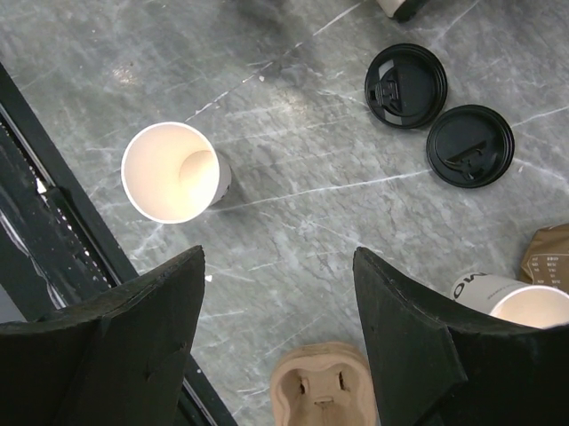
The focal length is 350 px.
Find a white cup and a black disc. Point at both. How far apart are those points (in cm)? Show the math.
White cup: pixel (174, 175), depth ≈ 40.1 cm
Black disc: pixel (405, 79), depth ≈ 39.0 cm
Difference across the image ≈ 28.3 cm
Depth difference = 40.1 - 39.0 = 1.1 cm
Straight-line distance = sqrt(difference across the image^2 + depth difference^2) = sqrt(28.3^2 + 1.1^2) = 28.3 cm
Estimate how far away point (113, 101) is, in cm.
41.5
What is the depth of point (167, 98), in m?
0.411
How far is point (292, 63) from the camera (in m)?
0.401
